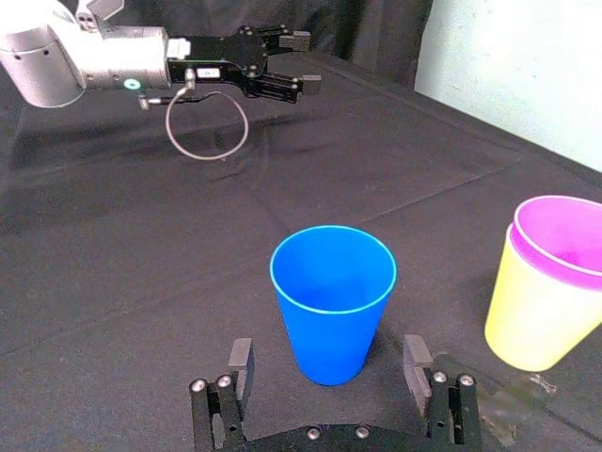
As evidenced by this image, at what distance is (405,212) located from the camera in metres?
0.358

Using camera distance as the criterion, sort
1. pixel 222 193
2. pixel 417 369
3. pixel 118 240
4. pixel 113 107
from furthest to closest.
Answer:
pixel 113 107
pixel 222 193
pixel 118 240
pixel 417 369

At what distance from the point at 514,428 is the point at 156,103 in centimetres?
42.9

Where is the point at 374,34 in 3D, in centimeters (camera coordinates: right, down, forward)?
(16.1, -45.4, 84.5)

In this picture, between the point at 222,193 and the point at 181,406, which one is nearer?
the point at 181,406

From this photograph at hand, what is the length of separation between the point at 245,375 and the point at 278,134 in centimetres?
39.5

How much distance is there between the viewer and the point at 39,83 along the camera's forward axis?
1.101 feet

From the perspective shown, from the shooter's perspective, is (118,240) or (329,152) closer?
(118,240)

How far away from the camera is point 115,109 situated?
0.586 m

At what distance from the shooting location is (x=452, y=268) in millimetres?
298

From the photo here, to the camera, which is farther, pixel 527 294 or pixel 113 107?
pixel 113 107

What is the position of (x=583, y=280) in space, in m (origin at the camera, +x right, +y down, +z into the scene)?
(0.127, 0.022, 0.167)

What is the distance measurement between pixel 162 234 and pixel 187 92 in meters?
0.141

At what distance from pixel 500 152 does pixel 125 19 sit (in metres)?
0.698

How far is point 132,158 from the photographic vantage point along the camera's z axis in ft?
1.504

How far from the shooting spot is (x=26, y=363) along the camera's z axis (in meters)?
0.240

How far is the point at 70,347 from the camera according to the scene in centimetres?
24.9

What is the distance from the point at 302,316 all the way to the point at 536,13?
2.525 feet

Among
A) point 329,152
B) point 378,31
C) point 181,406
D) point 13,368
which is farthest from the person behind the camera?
point 378,31

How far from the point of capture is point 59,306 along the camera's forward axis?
277 millimetres

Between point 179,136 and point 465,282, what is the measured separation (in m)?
0.403

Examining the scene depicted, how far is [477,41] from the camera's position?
0.778 m

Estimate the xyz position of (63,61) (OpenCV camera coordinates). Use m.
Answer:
(-0.221, -0.156, 0.336)
